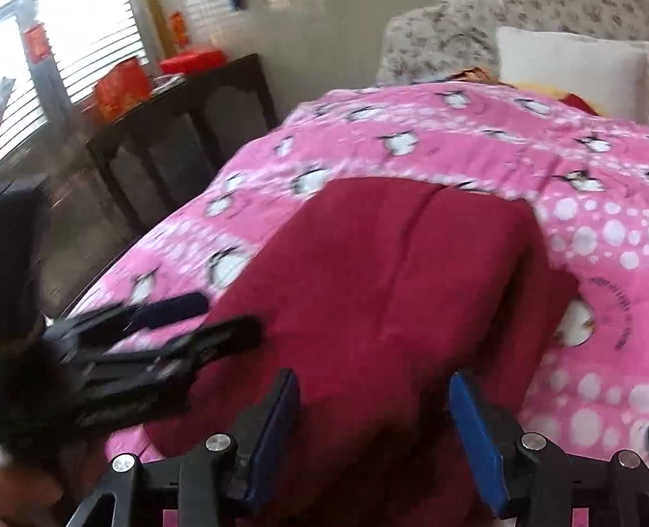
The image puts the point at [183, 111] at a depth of 56.4 inches.
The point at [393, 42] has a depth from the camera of 33.9 inches.
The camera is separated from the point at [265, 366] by 6.3 inches.
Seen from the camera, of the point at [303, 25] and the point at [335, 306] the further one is the point at [303, 25].
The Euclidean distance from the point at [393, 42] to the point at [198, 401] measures 41.7 inches.
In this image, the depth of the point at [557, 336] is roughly 6.1 inches.
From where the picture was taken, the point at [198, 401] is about 6.2 inches away.
